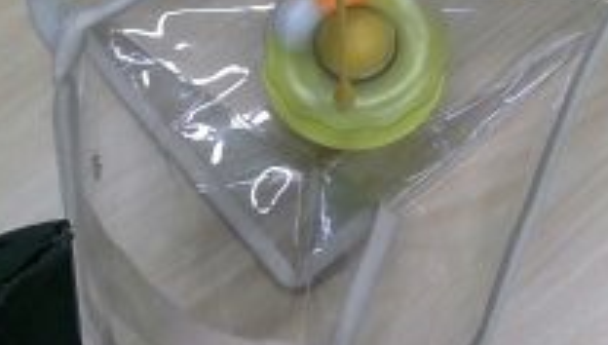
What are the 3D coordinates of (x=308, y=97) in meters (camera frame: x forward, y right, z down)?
(0.281, 0.002, -0.032)

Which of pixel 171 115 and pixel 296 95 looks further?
pixel 171 115

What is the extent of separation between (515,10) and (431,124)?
3.15 inches

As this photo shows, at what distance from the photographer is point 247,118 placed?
0.339 m

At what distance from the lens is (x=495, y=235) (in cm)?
32.8

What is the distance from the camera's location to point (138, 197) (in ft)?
1.087

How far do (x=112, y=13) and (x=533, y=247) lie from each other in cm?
24.5

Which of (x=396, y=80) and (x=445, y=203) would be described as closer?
(x=396, y=80)

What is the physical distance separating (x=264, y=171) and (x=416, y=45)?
10.4 cm

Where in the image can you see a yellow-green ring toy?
(355, 54)

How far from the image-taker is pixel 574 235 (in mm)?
328

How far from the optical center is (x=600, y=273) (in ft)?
1.064

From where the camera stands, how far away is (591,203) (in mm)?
331

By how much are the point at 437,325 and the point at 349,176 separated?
0.291 feet

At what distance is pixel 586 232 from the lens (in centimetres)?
32.8

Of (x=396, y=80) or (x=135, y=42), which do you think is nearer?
(x=396, y=80)

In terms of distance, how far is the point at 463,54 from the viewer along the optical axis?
34.6 centimetres

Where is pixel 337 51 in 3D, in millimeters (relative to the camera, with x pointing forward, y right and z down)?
(276, 14, -51)
